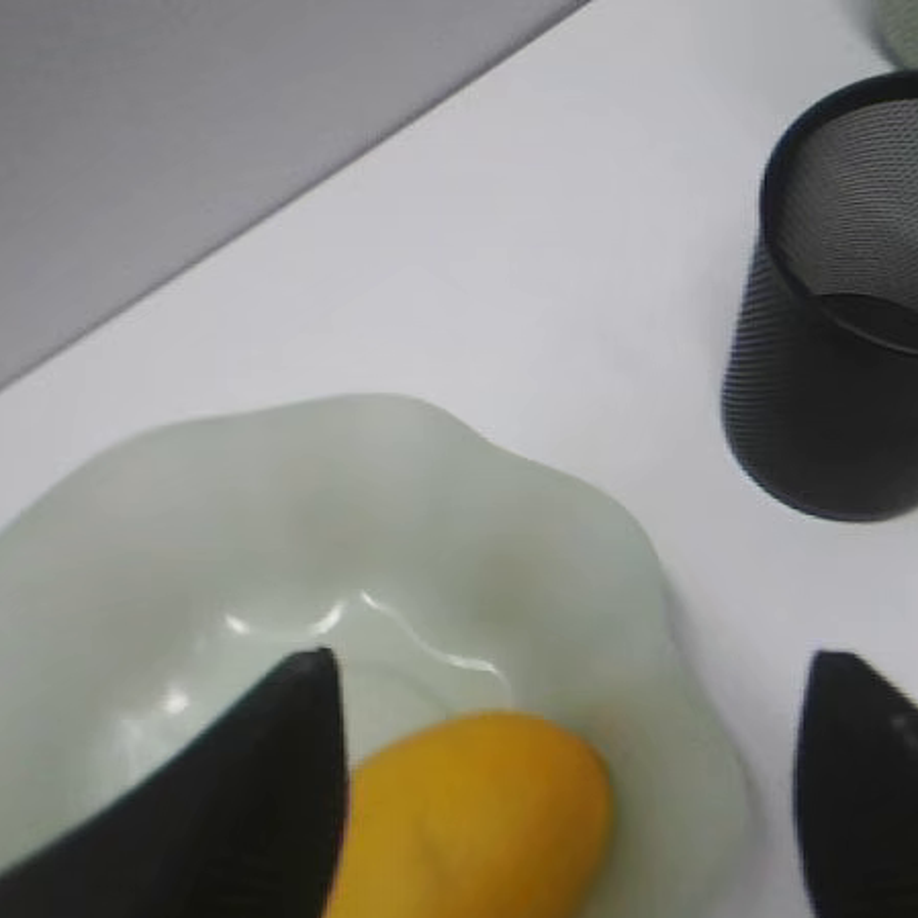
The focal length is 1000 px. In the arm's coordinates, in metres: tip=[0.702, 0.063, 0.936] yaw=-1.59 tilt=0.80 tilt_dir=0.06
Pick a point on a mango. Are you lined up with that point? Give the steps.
Mango: pixel (473, 839)
Spot straight below the gripper: (596, 817)
Offset right in the picture ≈ -0.027 m
Offset up in the picture ≈ -0.006 m
Picture right, in the arm's axes = (cos(yaw), sin(yaw)) = (cos(-1.59), sin(-1.59)) = (-0.019, -1.000)
Picture up, in the arm's axes = (-sin(yaw), cos(yaw)) = (1.000, -0.019)
Move = offset right * picture right + offset up * picture up = -0.027 * (-0.019, -1.000) + (-0.006) * (1.000, -0.019) = (-0.005, 0.027) m
Goal = tip + move = (0.702, 0.063) + (-0.005, 0.027) = (0.697, 0.090) m
Length of the move = sqrt((-0.005)^2 + 0.027^2) = 0.027 m
Lined up (within 0.02 m)? 0.027 >= 0.02, so no
